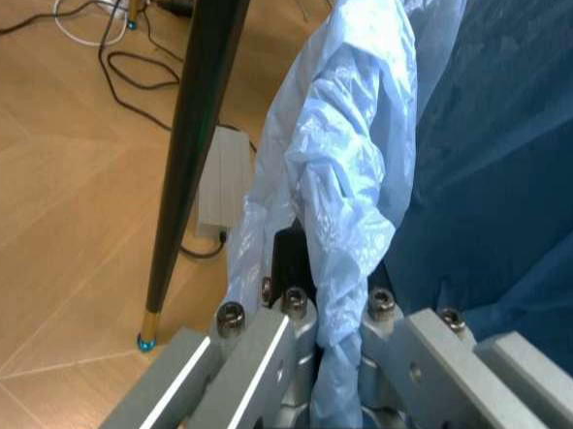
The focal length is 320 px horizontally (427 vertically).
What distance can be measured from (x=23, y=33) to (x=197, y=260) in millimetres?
637

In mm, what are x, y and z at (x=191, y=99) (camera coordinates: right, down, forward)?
(-96, -87, 323)

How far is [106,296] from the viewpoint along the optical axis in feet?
1.97

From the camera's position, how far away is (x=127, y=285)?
0.62 meters

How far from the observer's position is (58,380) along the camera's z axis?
0.52m

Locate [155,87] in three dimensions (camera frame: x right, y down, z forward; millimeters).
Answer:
(-368, -268, 899)

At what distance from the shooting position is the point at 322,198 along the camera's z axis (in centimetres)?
10.2

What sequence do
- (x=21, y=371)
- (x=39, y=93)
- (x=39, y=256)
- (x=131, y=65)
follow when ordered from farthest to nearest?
(x=131, y=65), (x=39, y=93), (x=39, y=256), (x=21, y=371)

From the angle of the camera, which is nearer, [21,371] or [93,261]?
[21,371]

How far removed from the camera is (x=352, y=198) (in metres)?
0.10

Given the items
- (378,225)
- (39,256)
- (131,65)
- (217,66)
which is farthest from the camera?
(131,65)

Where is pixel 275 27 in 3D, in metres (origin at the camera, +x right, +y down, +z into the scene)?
(-0.042, -0.584, 1.325)

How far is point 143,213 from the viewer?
709 millimetres

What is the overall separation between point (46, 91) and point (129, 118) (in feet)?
0.59

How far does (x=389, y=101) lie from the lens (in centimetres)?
11.6

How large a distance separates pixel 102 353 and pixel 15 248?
0.22 meters

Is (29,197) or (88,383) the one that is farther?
(29,197)

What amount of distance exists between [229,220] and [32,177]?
1.318ft

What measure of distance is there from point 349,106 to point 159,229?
37.6cm

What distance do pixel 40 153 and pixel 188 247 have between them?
1.130 feet

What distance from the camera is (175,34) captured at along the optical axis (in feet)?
3.43

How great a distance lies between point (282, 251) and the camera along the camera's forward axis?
0.361 feet

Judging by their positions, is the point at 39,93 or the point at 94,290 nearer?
the point at 94,290
